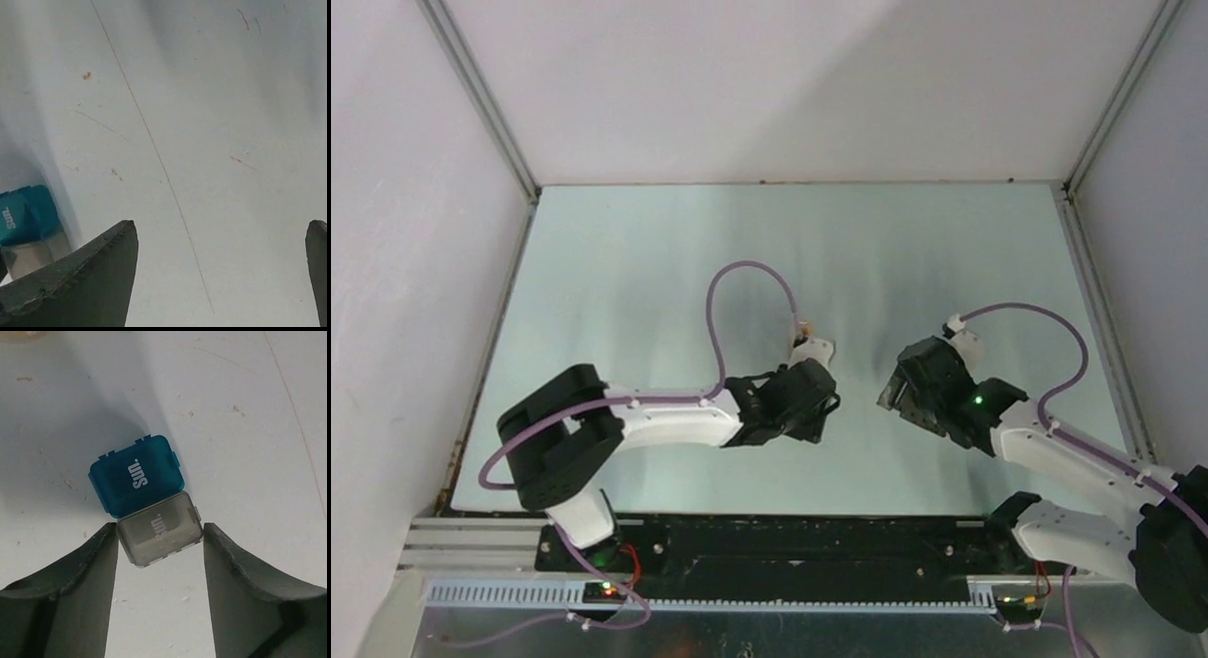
For the spot at pixel (232, 70) versus the spot at pixel (250, 308), closer to the camera is the spot at pixel (232, 70).
From the camera's viewpoint, the closer of the spot at pixel (295, 128) and the spot at pixel (48, 202) is the spot at pixel (295, 128).
The distance between the camera and the spot at pixel (17, 3) comes out to 23.1 centimeters.
The distance from the spot at pixel (146, 214) to the spot at pixel (17, 3) is 13.1 centimeters.
The distance between the camera and the spot at pixel (146, 214) comes out to 22.7 centimeters.
The z-distance from the camera to the spot at pixel (137, 24) is 20.0 centimeters.
The spot at pixel (295, 128) and the spot at pixel (137, 24) are 8.9 centimeters apart.
